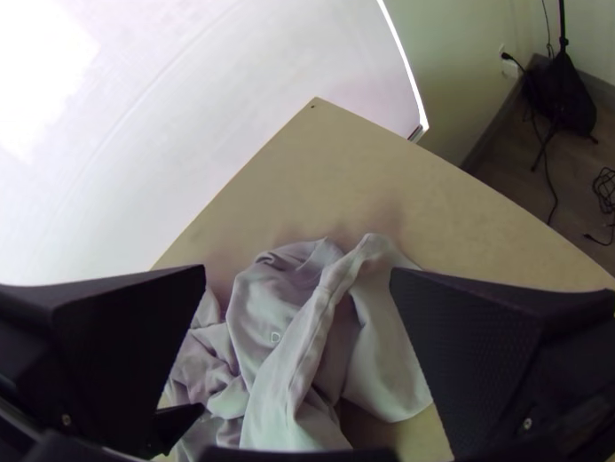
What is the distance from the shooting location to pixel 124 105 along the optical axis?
373 millimetres

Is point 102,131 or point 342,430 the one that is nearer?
point 342,430

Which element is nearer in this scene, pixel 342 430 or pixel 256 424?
pixel 256 424

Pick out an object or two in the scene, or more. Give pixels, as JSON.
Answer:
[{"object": "dark upright pole", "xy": [562, 11]}]

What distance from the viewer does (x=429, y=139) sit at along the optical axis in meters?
0.87

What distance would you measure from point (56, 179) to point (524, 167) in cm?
151.9

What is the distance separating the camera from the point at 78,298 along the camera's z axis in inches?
1.85

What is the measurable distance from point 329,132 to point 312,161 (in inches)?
2.08

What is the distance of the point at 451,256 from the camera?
0.911ft

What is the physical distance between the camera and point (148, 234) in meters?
0.51

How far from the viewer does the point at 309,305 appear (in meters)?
0.26

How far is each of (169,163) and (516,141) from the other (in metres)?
1.38

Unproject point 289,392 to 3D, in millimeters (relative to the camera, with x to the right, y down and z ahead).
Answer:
(-12, 118, 200)

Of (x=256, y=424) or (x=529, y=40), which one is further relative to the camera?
(x=529, y=40)

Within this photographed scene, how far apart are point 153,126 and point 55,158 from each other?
0.18 m

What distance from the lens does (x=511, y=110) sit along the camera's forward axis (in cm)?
115.3

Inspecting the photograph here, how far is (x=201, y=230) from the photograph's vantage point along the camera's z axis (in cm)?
49.0

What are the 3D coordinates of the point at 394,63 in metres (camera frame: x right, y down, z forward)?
(0.205, -0.381, 0.607)
